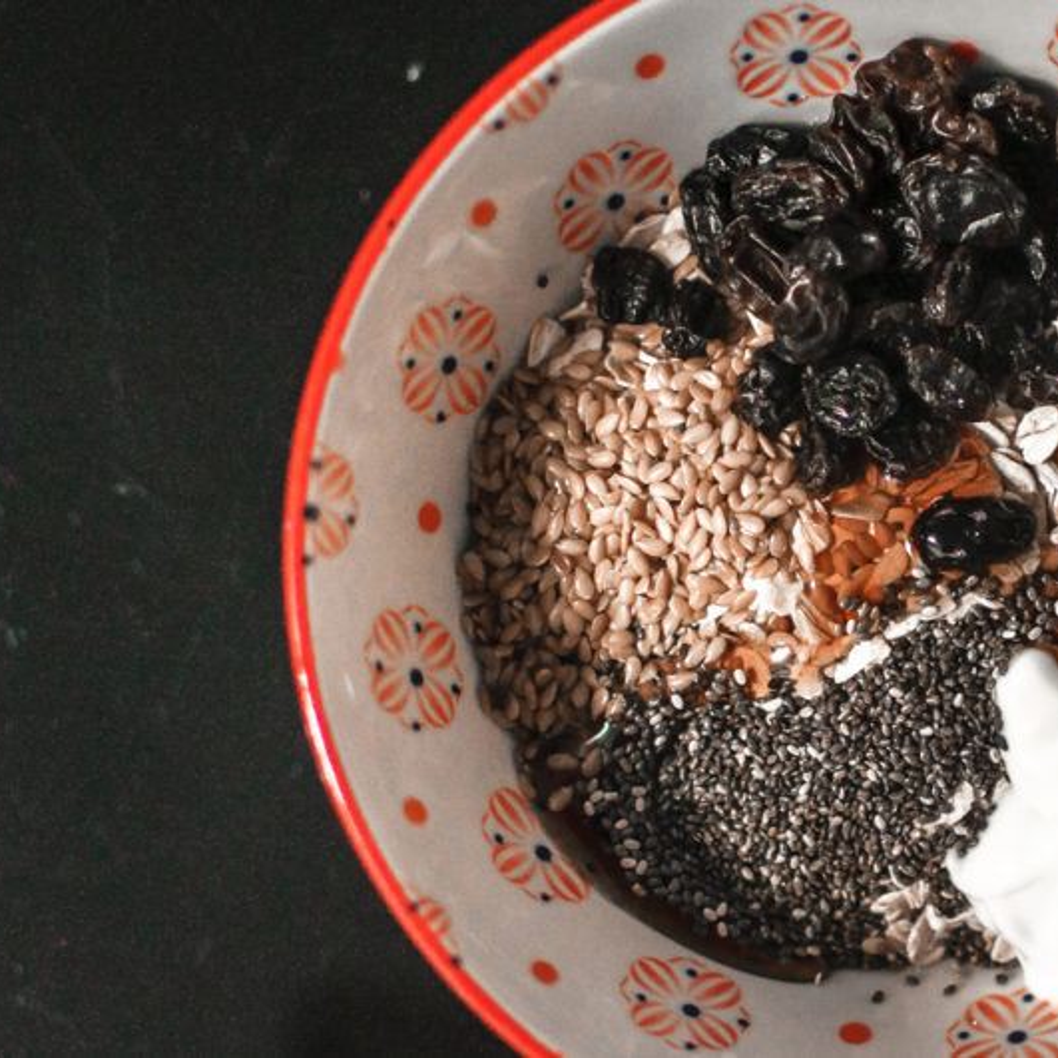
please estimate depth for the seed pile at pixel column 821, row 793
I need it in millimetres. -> Roughly 265 mm.
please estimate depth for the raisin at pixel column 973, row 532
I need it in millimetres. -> Roughly 256 mm.
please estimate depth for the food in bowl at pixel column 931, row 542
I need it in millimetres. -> Roughly 257 mm.
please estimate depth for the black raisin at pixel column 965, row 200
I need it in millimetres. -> Roughly 248 mm.
